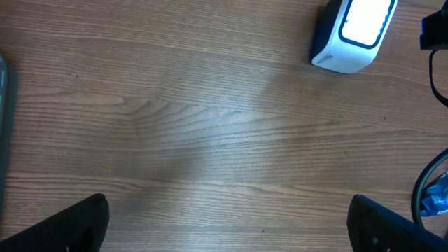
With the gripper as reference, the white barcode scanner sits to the right.
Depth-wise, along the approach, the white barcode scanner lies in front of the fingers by 310 mm.
